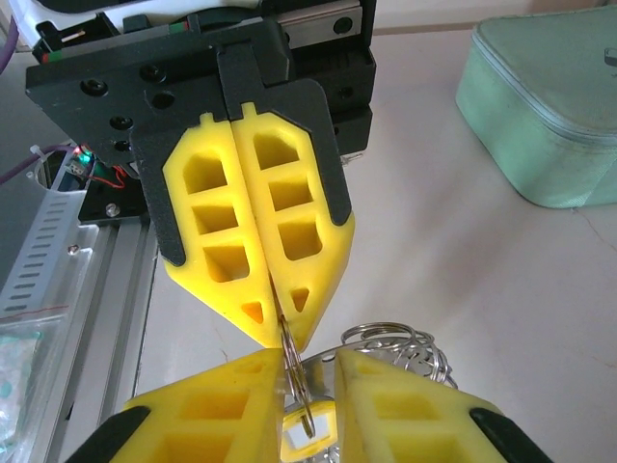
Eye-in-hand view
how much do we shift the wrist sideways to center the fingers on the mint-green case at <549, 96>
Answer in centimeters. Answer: right: 21.5 centimeters
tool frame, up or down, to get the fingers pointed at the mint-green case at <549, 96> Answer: up
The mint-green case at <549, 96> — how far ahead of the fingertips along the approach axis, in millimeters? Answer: ~290 millimeters
